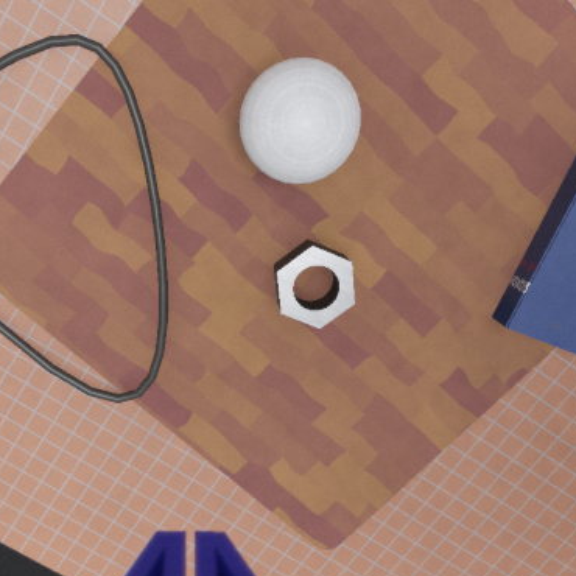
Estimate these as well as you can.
### right shift needed to reach the nut located at (330, 299)? Reply YES or NO.
YES

### right shift needed to reach point (531, 220)? Reply YES or NO.
YES

### right shift needed to reach the ball located at (299, 120)? Reply YES or NO.
YES

